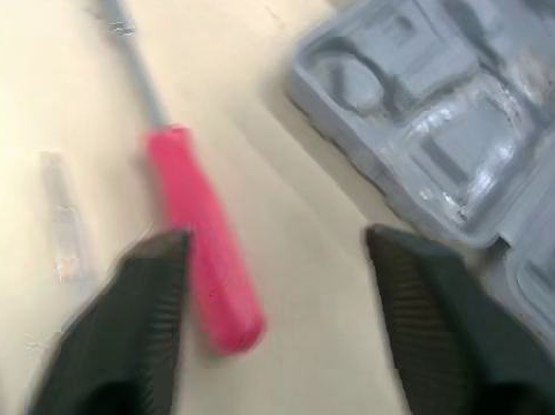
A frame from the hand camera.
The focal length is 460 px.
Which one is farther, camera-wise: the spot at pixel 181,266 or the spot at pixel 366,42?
spot at pixel 366,42
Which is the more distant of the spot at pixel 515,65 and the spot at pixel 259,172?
spot at pixel 515,65
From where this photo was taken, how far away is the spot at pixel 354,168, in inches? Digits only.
8.9
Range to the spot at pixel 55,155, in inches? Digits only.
7.2
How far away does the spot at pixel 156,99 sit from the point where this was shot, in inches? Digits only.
8.0
